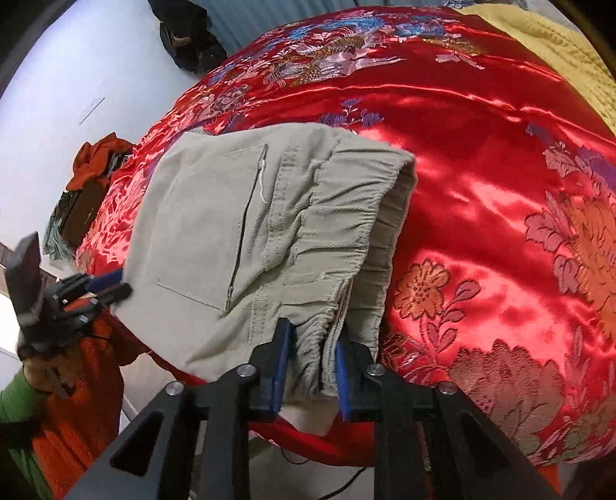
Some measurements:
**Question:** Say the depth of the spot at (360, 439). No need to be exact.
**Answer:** 0.12 meters

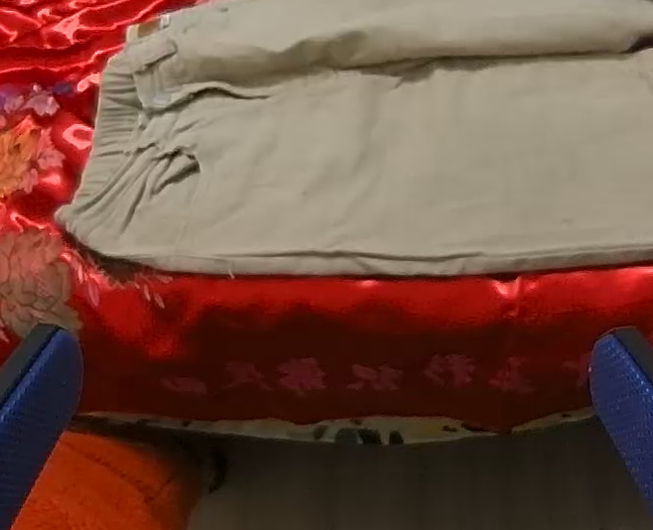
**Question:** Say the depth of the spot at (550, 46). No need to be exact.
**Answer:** 0.47 meters

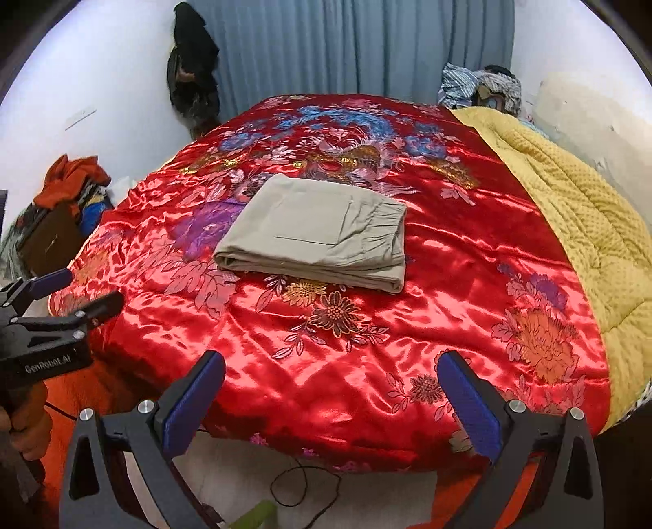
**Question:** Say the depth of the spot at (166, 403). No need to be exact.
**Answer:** 0.06 meters

